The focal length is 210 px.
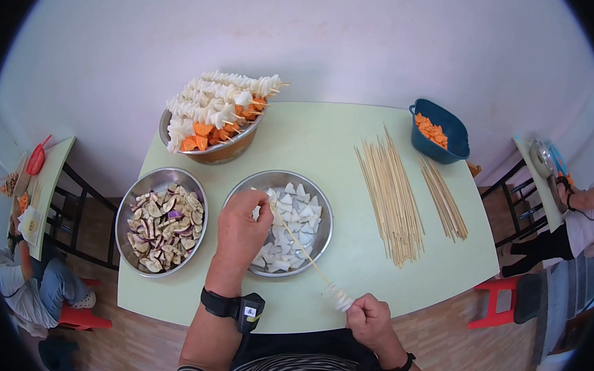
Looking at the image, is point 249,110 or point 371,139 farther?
point 371,139

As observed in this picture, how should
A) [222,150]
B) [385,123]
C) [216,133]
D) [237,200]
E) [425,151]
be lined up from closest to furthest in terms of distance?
1. [237,200]
2. [216,133]
3. [222,150]
4. [425,151]
5. [385,123]

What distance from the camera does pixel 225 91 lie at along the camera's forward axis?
361 mm

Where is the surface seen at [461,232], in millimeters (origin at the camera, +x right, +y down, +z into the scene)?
(417, 121, 407)

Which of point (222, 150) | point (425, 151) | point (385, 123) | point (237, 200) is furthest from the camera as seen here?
point (385, 123)

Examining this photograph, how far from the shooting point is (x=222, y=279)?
0.277m

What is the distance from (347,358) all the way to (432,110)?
0.737 meters

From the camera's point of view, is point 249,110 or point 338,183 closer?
point 249,110

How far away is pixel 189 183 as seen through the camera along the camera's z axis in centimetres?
45.2

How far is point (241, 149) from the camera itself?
0.466 m

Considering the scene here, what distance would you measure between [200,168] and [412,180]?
53.2cm

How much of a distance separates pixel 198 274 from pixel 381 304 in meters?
0.354

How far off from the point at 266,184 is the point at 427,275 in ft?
1.343

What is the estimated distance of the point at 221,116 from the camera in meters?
0.333

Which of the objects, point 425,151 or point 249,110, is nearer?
point 249,110

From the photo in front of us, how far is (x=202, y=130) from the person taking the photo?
0.344 m

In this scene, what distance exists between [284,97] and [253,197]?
0.332m

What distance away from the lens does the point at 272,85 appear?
400 millimetres

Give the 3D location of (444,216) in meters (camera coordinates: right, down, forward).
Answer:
(0.372, 0.079, 0.435)

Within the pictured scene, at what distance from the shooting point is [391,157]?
51.2cm

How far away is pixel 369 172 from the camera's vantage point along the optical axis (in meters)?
0.490

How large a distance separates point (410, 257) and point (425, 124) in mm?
402

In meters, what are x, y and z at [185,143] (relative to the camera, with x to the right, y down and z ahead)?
(-0.205, -0.076, 0.343)
